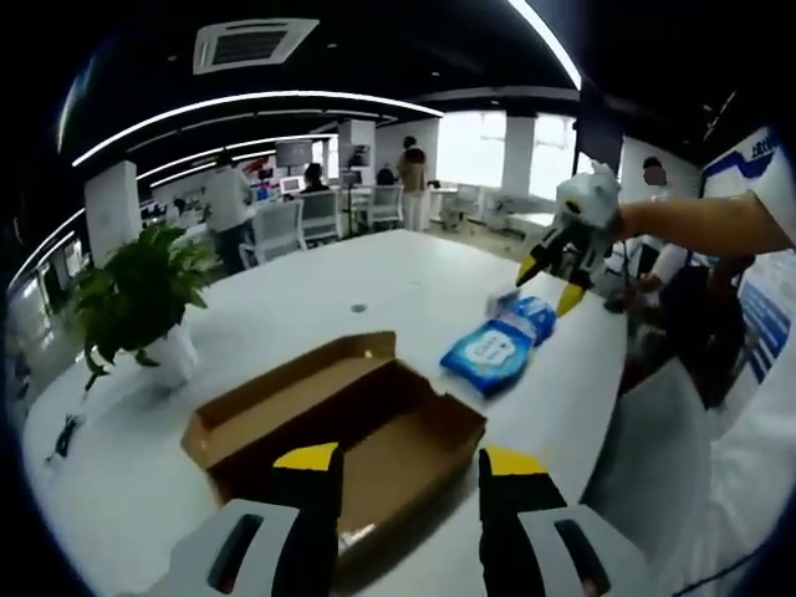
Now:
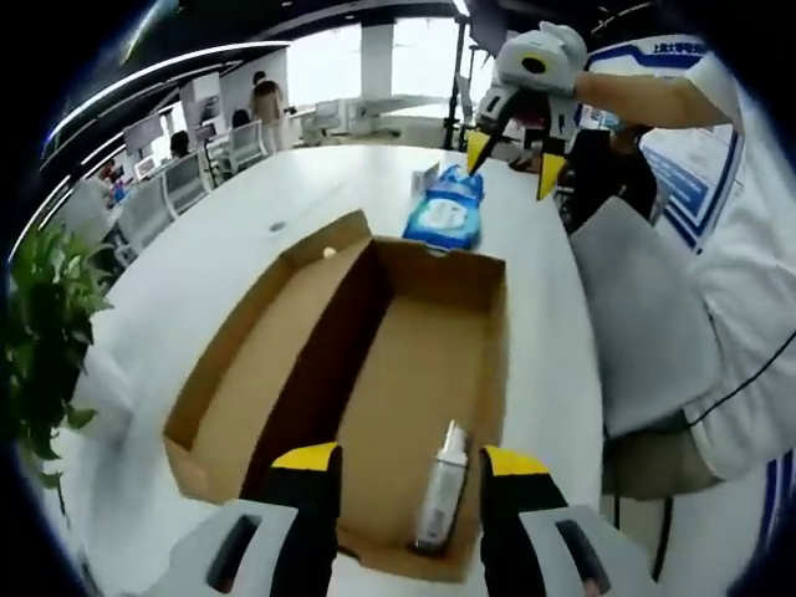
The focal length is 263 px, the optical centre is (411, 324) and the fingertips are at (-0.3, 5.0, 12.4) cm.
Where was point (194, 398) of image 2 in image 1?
[228, 405]
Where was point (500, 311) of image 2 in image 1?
[468, 459]
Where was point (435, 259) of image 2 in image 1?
[435, 395]
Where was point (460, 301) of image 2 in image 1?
[442, 436]
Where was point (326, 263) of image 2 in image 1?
[361, 362]
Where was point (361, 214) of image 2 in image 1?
[393, 335]
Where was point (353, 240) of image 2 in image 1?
[384, 354]
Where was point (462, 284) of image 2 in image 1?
[446, 423]
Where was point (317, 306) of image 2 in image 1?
[326, 393]
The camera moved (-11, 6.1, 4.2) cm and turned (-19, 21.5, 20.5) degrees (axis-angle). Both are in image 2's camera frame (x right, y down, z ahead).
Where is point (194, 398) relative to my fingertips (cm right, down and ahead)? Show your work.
In image 1: (228, 405)
Lens distortion: too large to triangulate
Depth by eye ≈ 21.0 cm
Right of the camera ≈ -24.1 cm
Down from the camera ≈ 8.3 cm
From the fingertips = (right, down, depth) − fingertips = (-24.1, 8.3, 21.0) − (-0.3, 5.0, 12.4) = (-23.8, 3.3, 8.6) cm
Would the fingertips close on that exact spot? no
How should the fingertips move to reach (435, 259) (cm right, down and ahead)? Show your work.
In image 1: (435, 395)
Lens distortion: small
Corrected for the turn = (435, 395) rotated by (19, -21.5, -20.5) degrees = (344, 313)
Shift in x = 344 − 435 = -91 px
Pixels from centre = 344 − 411 = -67 px
Depth = (focal length × move right − pixels from centre × move ahead) / shift = (263 × (-11) − (-67) × 4.2) / (-91) = (-2893 − (-281.4)) / (-91) = -2611.6 / (-91) = 28.7 cm
Right of the camera ≈ 2.8 cm
Down from the camera ≈ -7.2 cm
From the fingertips = (right, down, depth) − fingertips = (2.8, -7.2, 28.7) − (-0.3, 5.0, 12.4) = (3.1, -12.2, 16.3) cm
Would the fingertips close on that exact spot? no
